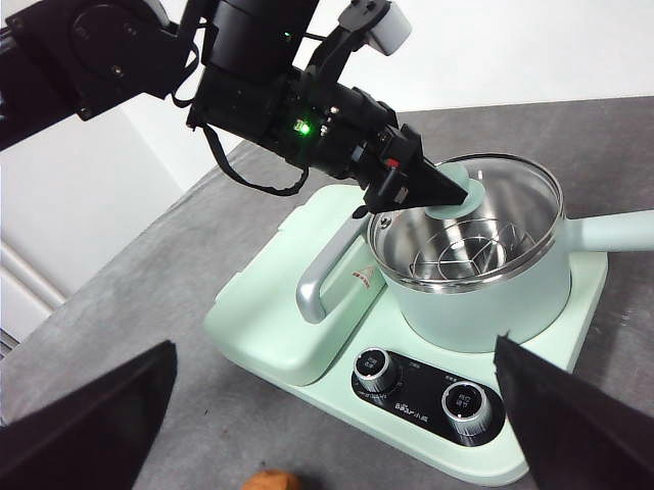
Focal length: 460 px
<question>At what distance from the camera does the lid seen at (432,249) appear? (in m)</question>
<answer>0.398 meters</answer>
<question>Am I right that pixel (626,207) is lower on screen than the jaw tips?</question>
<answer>no</answer>
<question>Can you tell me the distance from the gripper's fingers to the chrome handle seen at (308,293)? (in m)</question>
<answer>0.313 meters</answer>
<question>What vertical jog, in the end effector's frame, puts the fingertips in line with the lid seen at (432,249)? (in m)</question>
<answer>down by 0.077 meters</answer>
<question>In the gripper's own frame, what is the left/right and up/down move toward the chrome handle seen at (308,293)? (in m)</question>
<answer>left by 0.026 meters, down by 0.129 meters</answer>
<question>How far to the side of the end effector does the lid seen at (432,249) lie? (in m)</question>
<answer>right by 0.084 meters</answer>
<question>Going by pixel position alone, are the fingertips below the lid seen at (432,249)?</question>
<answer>yes</answer>
